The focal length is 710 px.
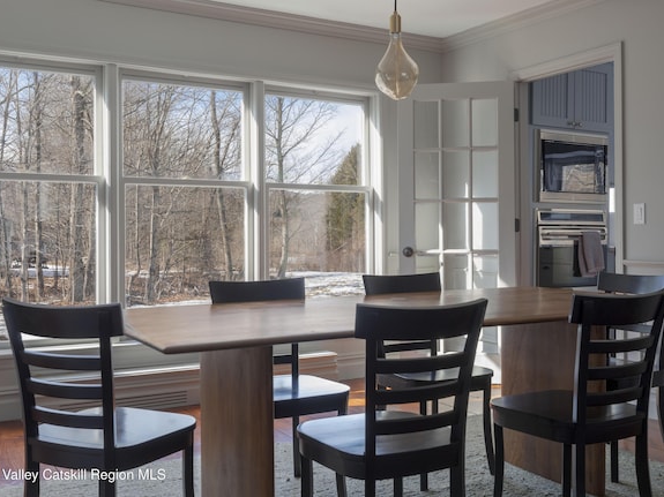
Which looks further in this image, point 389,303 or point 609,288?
point 609,288

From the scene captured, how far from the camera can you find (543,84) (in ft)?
17.3

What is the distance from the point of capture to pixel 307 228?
16.0 ft

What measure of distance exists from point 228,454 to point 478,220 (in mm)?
3088

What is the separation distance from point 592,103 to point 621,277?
282 cm

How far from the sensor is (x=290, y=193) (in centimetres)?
481

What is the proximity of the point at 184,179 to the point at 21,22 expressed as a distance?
125cm

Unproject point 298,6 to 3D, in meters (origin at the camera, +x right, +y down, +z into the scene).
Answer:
(-0.21, -1.50, 4.40)

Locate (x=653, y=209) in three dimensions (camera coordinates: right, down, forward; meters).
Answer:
(1.74, -0.21, 3.89)

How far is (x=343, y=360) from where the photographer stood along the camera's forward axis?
16.0 ft

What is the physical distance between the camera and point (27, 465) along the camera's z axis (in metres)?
1.99

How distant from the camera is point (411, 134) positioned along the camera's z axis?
479cm

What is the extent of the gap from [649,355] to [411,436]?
0.82m

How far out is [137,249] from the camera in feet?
14.1

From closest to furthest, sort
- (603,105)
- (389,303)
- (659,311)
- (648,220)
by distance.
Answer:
(659,311) → (389,303) → (648,220) → (603,105)

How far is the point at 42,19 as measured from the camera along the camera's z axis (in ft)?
12.8

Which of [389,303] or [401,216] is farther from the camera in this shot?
[401,216]

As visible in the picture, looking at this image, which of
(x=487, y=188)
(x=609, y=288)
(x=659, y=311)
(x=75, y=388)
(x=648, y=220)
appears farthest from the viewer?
(x=487, y=188)

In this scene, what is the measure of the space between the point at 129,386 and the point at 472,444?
6.35ft

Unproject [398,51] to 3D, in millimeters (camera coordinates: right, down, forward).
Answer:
(261, -771, 2789)

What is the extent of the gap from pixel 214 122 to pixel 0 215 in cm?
140

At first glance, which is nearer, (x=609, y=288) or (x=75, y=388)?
(x=75, y=388)

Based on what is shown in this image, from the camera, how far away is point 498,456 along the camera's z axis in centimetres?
245
